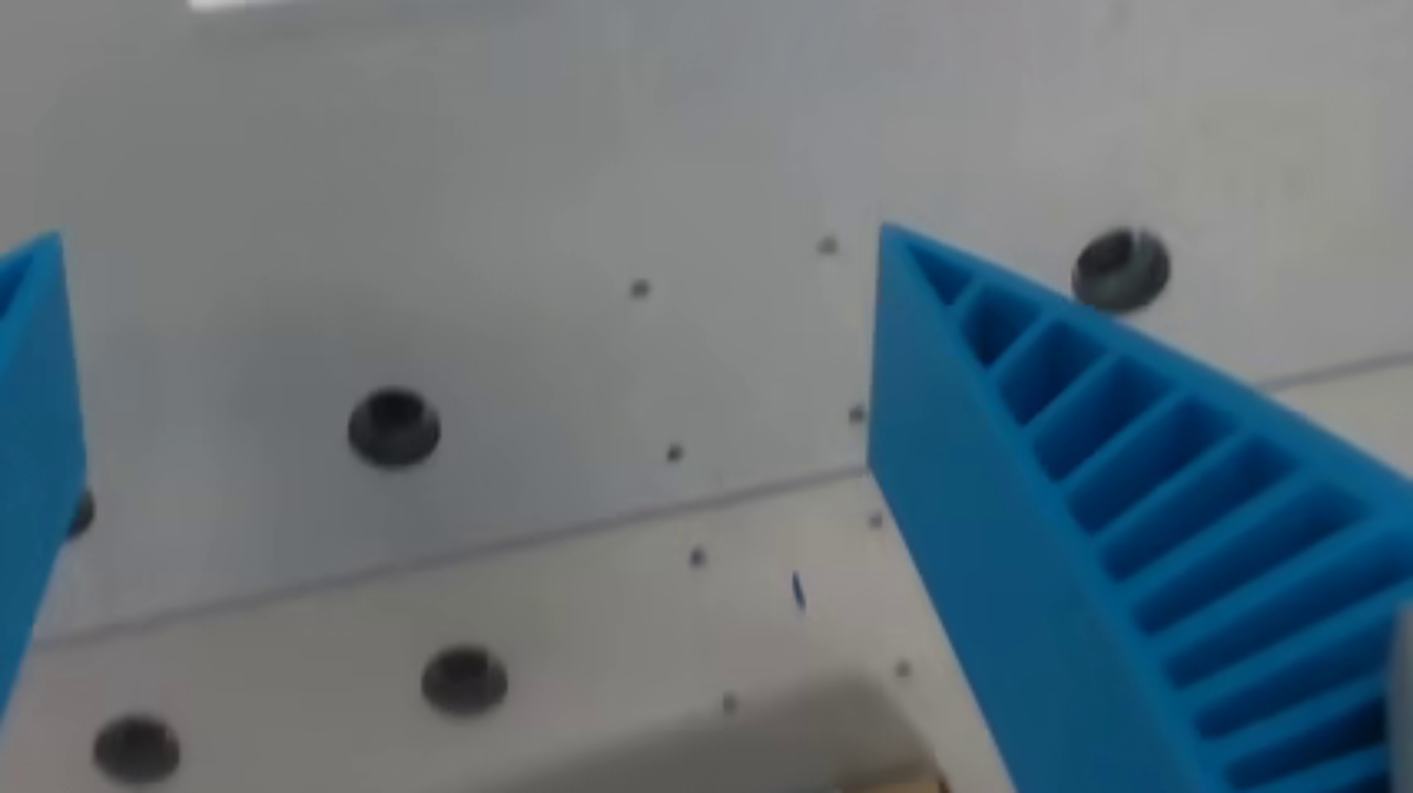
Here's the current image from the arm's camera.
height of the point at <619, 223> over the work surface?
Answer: 0.0 centimetres
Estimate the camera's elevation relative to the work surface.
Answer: 34.2 centimetres
